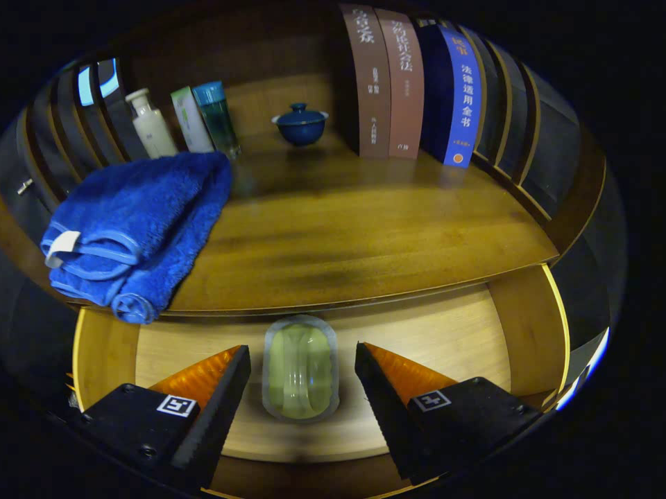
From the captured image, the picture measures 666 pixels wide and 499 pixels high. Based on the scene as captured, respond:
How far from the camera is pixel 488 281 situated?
14.1 centimetres

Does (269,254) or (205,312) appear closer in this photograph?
(205,312)

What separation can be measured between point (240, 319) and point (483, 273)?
0.251 metres

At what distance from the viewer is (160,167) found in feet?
0.464

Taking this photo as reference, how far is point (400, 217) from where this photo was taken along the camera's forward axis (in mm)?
178

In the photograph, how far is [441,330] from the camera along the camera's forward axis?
22.8 centimetres

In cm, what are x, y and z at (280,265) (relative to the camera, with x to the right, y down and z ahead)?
(-3.4, 1.2, 14.7)

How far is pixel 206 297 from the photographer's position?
0.420 feet

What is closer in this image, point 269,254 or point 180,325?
point 269,254

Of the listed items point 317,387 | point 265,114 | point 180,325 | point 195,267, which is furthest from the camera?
point 265,114

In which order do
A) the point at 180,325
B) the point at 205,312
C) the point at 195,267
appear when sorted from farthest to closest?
the point at 180,325 → the point at 195,267 → the point at 205,312

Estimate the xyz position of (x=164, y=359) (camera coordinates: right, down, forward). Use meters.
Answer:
(-0.207, 0.159, 0.193)

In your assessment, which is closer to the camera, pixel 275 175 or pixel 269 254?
pixel 269 254

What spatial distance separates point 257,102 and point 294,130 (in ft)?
0.464

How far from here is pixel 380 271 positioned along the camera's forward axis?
143mm

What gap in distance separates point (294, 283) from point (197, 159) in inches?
5.63

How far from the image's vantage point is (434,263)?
0.146m

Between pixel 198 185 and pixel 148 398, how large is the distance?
0.169 m

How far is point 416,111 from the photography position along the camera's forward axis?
0.637ft

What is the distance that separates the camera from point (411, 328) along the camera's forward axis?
232 mm

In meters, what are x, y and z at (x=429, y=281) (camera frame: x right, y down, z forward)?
(0.063, 0.022, 0.136)

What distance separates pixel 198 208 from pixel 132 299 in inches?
3.88

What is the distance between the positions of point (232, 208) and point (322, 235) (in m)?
0.094
